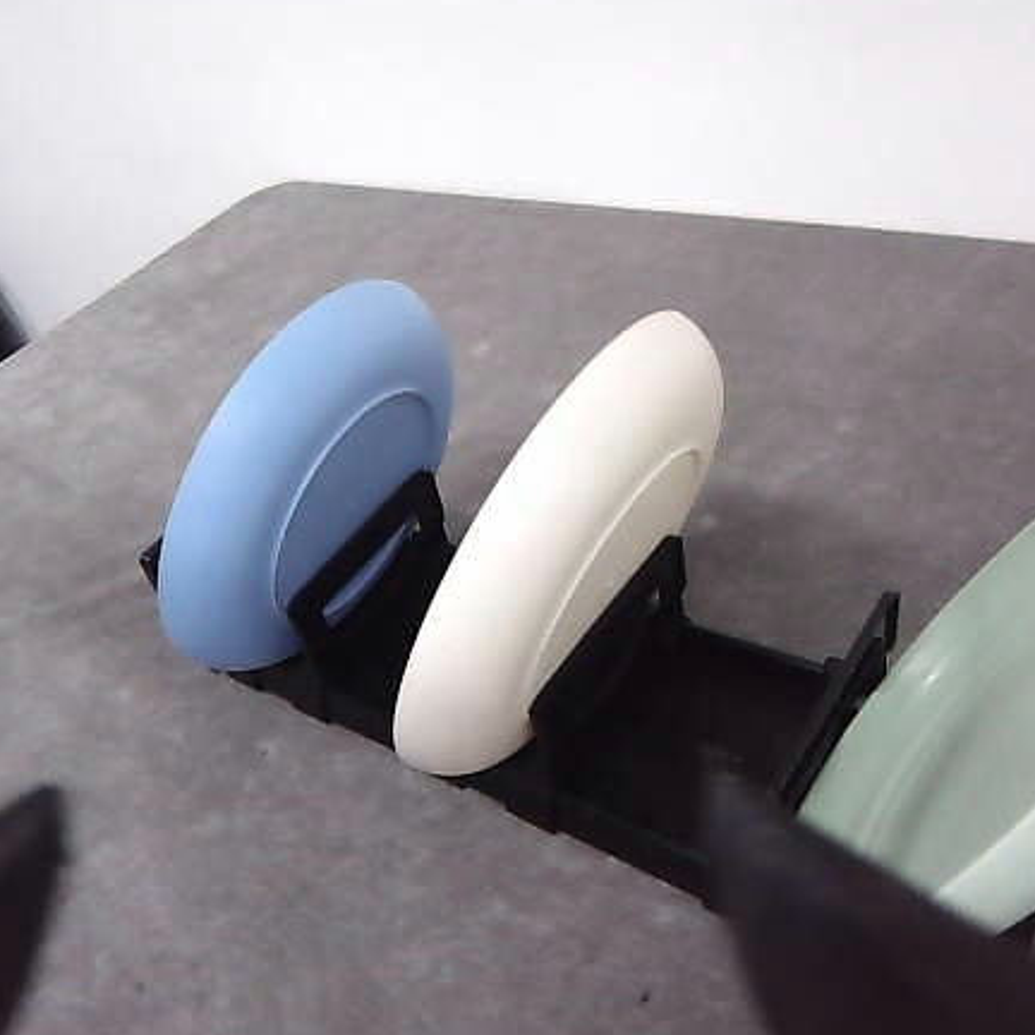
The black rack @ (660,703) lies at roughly forty-seven centimetres from the camera.
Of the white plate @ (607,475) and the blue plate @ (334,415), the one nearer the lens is the white plate.
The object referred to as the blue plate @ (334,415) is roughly eighteen centimetres long.
